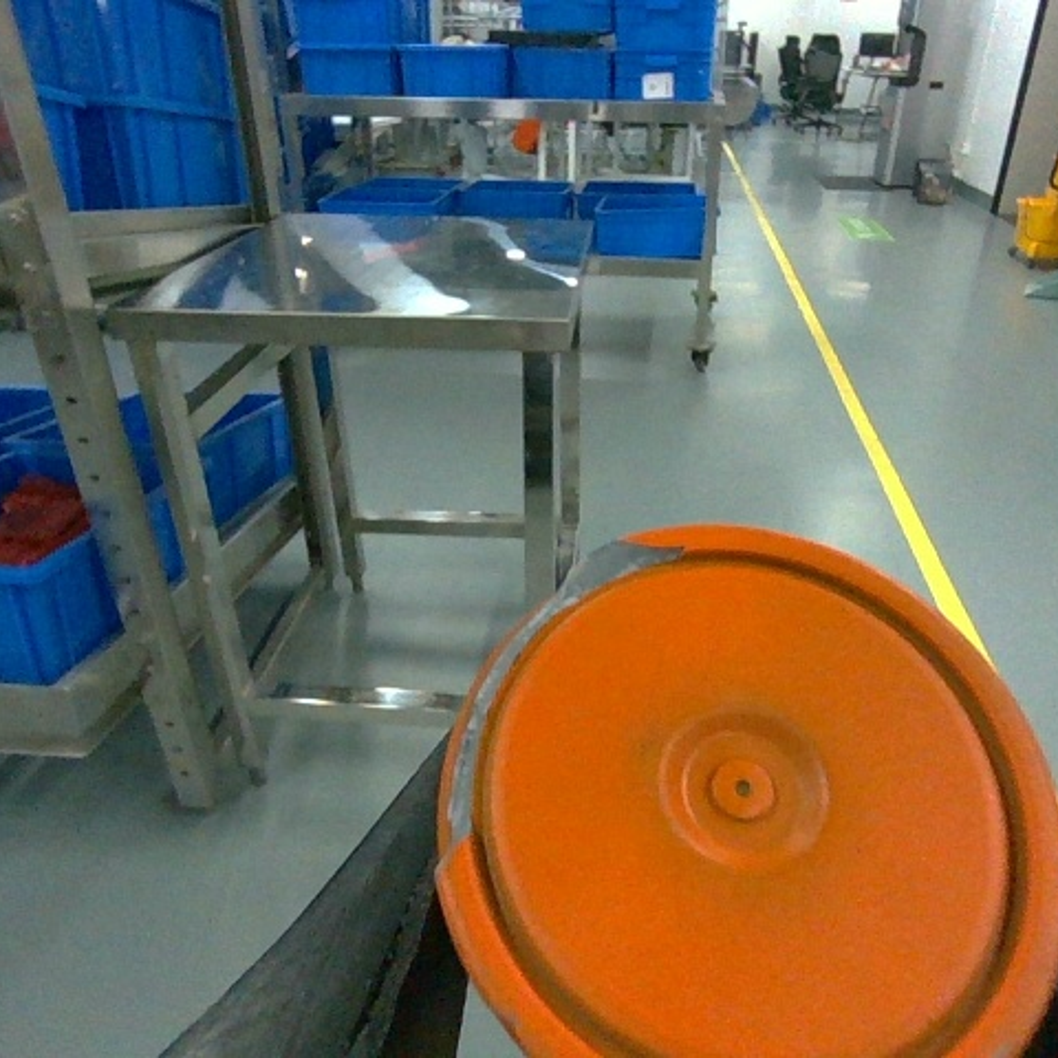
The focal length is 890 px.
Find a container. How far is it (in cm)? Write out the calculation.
Pixel: (750, 799)
Edge pixels: (439, 792), (1054, 792)
Span in the image = 1054 - 439 = 615 px
Actual span ≈ 4.6 cm
Depth = focal length * actual span / span in the image = 890 * 4.6 / 615 = 6.7 cm
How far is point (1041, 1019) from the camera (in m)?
0.065
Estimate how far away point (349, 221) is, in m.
1.529
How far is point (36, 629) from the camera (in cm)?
107.9
